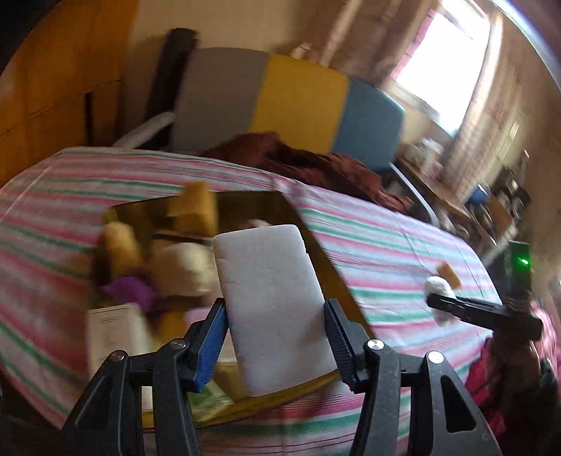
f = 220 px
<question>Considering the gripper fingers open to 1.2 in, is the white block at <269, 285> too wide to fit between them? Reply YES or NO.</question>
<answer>YES</answer>
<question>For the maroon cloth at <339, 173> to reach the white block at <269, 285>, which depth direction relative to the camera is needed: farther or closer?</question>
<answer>Closer</answer>
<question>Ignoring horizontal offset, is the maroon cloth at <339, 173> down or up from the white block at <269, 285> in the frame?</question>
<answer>Up</answer>
